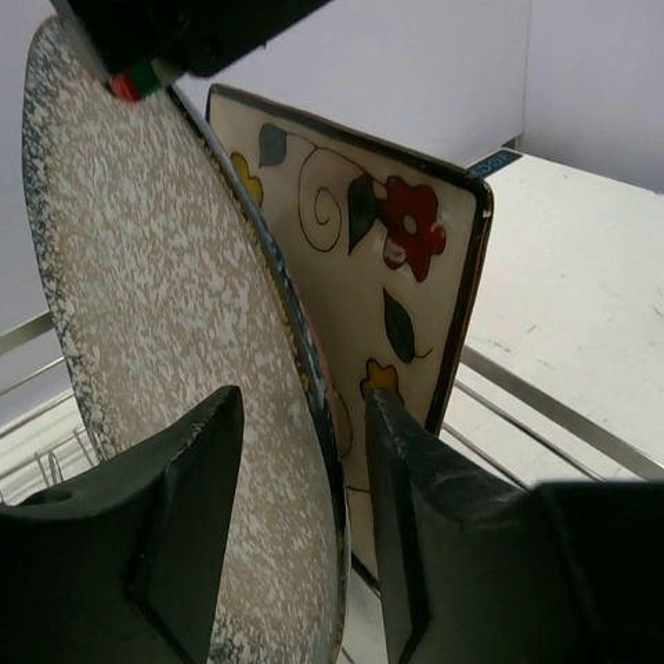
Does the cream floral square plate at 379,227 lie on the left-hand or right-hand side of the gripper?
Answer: right
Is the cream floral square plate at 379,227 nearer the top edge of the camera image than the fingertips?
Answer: yes
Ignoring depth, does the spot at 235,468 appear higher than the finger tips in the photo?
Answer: no
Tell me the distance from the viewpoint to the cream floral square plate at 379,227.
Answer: 22.4 cm
